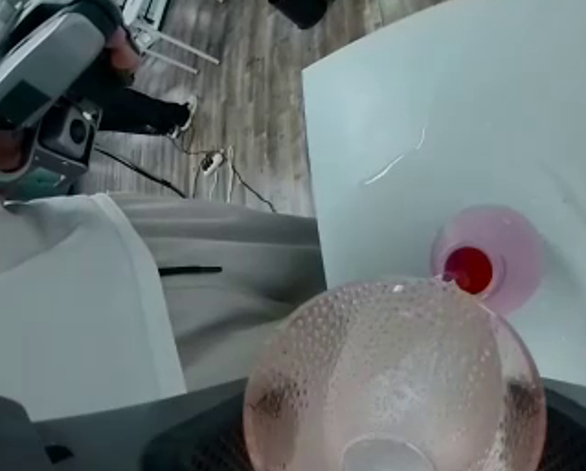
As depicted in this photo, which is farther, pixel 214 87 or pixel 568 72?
pixel 214 87

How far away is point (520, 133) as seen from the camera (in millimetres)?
189

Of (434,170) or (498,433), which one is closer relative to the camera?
(498,433)

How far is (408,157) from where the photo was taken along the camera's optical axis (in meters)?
0.27

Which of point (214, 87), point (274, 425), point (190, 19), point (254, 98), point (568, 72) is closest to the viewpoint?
point (274, 425)

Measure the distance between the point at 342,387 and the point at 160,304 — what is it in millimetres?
188

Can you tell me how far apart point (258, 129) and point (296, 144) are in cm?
36.3

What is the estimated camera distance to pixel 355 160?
315 millimetres

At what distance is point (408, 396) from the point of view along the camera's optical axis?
7.0cm

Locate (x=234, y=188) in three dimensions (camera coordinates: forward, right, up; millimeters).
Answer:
(1814, -370, 288)

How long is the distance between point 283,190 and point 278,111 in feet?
1.60

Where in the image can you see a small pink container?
(487, 258)

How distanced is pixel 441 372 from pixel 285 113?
168.0cm

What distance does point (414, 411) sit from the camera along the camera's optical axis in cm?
6.8

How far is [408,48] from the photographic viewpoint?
27.4 cm

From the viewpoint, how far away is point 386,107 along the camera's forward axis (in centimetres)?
29.0

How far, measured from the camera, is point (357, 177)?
0.31 meters

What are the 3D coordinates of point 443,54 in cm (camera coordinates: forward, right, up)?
(24.5, 14.9, 20.6)

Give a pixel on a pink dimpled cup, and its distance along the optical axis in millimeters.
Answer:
[394, 411], 70 millimeters
